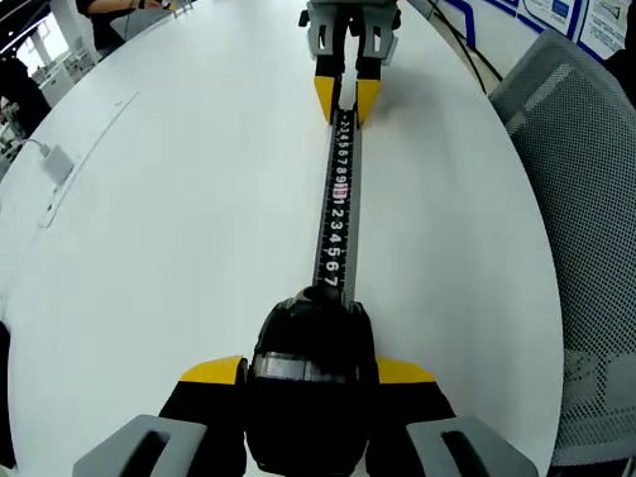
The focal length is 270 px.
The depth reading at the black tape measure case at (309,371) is 82 mm.
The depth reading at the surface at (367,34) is 197 mm.
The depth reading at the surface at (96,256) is 201 mm.
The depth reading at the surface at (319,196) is 219 mm.
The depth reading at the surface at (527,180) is 221 mm.
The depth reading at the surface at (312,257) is 196 mm.
